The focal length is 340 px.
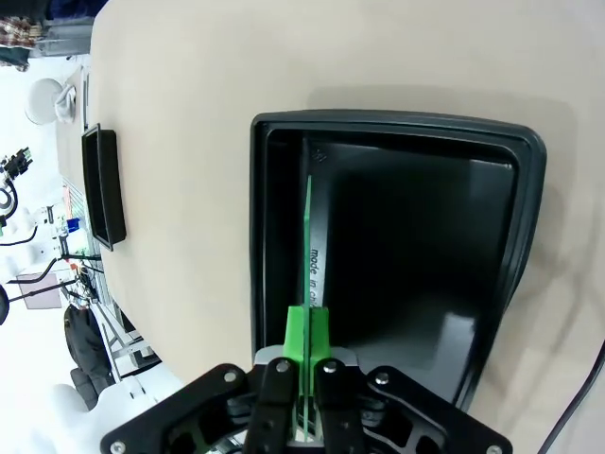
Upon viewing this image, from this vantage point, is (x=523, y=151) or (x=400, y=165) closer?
(x=523, y=151)

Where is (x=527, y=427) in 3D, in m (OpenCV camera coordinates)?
(0.114, 0.097, 0.124)

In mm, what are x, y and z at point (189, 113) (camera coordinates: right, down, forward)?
(-98, -107, 271)

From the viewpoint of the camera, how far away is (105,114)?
46.0cm

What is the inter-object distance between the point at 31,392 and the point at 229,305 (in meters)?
3.228

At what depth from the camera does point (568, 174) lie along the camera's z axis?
0.100 meters

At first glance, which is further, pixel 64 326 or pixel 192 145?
pixel 64 326

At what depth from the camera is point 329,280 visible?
196 millimetres

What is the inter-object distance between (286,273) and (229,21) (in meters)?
0.187

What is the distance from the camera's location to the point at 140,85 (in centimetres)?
33.9

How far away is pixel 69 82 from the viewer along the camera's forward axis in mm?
1303

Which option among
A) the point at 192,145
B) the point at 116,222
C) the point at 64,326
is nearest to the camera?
the point at 192,145

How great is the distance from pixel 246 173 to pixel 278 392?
0.558ft

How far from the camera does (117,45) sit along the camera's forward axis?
0.385m

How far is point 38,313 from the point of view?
218.9 cm

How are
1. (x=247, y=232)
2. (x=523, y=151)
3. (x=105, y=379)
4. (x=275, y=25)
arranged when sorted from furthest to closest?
1. (x=105, y=379)
2. (x=247, y=232)
3. (x=275, y=25)
4. (x=523, y=151)

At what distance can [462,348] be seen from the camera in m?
0.144

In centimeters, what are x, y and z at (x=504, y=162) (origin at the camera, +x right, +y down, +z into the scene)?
(7.9, -2.9, 11.4)

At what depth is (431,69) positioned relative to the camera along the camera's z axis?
12.9 centimetres

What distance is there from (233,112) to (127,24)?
0.986 feet

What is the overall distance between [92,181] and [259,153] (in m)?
0.482

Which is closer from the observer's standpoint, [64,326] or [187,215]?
[187,215]

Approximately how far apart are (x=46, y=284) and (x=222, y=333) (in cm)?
259.0
